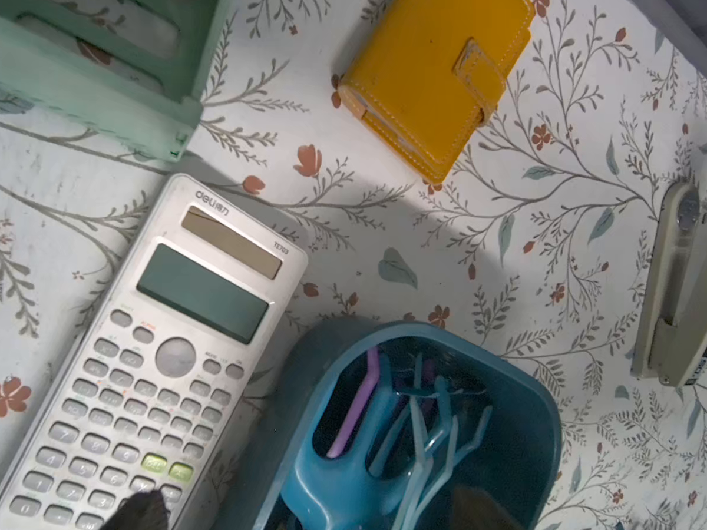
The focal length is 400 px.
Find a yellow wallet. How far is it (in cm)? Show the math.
Location: (423, 82)
Endpoints: (386, 12), (504, 89)
Size in pixels = √((504 - 386)² + (89 - 12)²) = 141 px
Actual size ≈ 7.6 cm
Depth = focal length · actual size / size in pixels = 400 · 7.6 / 141 = 21.6 cm
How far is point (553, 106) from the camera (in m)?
0.261
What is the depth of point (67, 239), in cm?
17.5
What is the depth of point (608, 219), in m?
0.296
